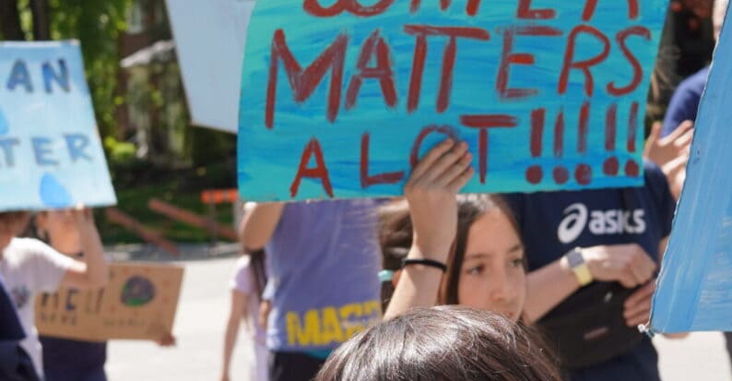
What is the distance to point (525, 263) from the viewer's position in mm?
4517

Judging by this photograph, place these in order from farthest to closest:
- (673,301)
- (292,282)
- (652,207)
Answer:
(292,282) > (652,207) > (673,301)

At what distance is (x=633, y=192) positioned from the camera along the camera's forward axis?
471 cm

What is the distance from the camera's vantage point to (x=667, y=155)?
5067mm

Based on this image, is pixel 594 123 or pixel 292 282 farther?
pixel 292 282

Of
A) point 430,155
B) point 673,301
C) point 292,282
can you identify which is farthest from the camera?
point 292,282

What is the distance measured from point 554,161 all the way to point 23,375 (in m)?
2.49

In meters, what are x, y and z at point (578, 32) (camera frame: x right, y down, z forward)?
(0.43, -0.32, 3.55)

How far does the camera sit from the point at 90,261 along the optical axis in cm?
652

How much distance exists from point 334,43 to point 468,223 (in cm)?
64

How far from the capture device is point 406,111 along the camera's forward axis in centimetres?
348

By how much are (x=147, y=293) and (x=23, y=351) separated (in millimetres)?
2253

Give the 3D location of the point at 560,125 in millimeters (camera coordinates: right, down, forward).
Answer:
(395, -133, 3559)

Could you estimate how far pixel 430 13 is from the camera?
3484mm

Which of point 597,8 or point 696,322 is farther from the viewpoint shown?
point 597,8

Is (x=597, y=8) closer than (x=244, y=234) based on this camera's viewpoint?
Yes

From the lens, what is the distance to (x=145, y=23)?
54.7m

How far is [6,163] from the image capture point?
6.72 metres

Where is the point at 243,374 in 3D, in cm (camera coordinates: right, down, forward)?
(-90, 136, 1315)

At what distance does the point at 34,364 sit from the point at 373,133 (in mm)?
2517

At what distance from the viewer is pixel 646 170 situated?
4.86 m

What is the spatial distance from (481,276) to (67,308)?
386cm

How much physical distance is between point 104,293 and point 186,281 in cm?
1451
